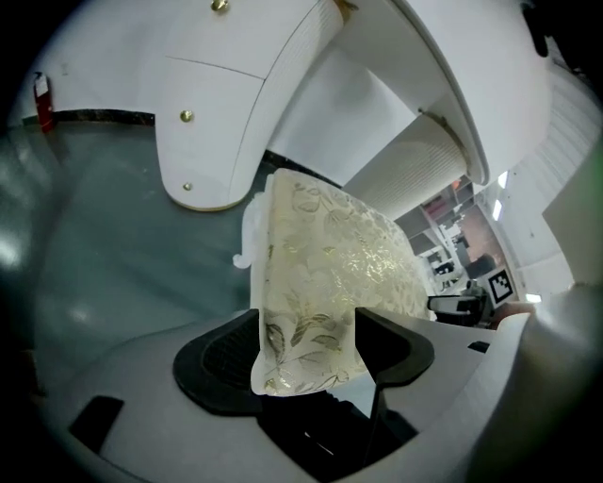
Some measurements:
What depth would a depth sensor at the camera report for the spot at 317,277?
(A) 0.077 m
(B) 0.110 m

(B)

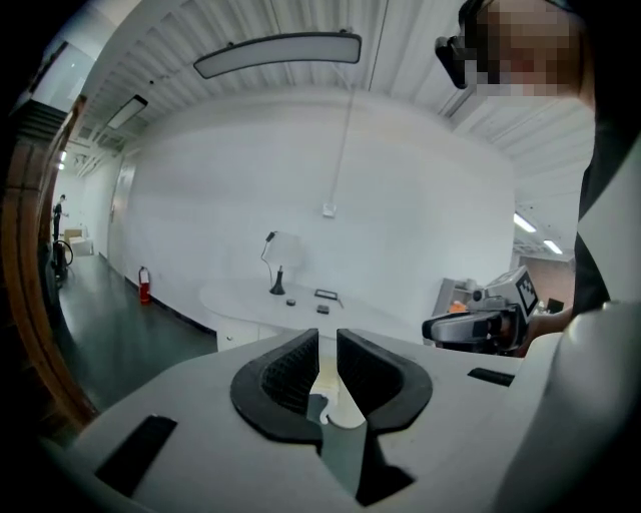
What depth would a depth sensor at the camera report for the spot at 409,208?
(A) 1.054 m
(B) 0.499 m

(A)

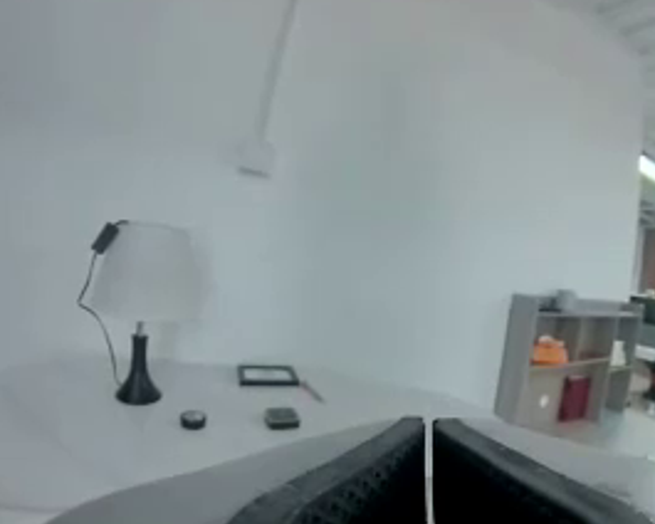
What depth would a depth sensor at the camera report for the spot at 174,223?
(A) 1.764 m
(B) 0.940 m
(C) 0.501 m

(B)

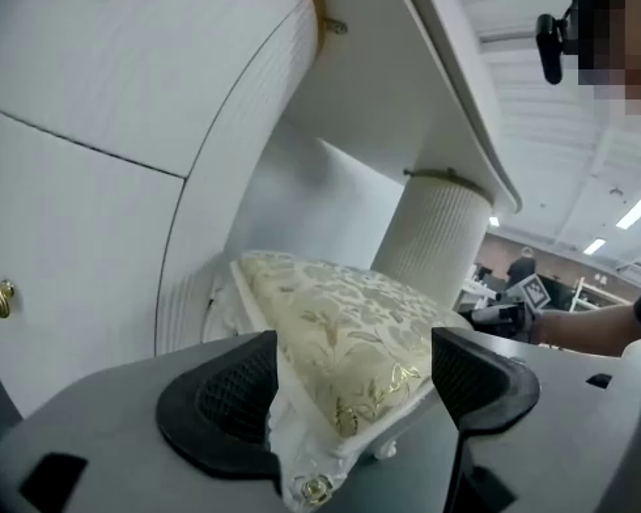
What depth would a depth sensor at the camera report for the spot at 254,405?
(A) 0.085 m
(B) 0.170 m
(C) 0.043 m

(A)

